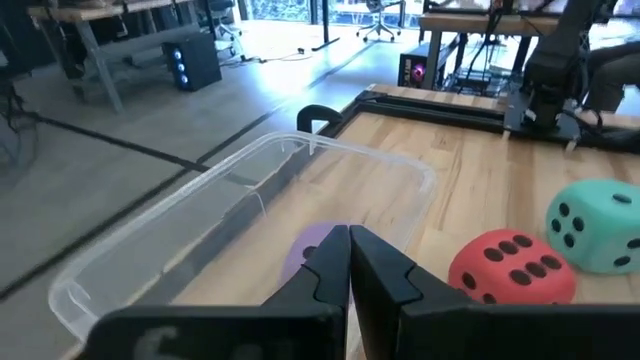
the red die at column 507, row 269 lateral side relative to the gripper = right
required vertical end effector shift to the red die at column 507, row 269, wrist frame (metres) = down by 0.111
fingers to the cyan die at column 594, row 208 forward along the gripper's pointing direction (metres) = 0.217
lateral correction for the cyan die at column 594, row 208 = right
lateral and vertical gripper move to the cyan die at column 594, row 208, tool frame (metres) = right by 0.281, down by 0.087
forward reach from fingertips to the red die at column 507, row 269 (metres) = 0.143
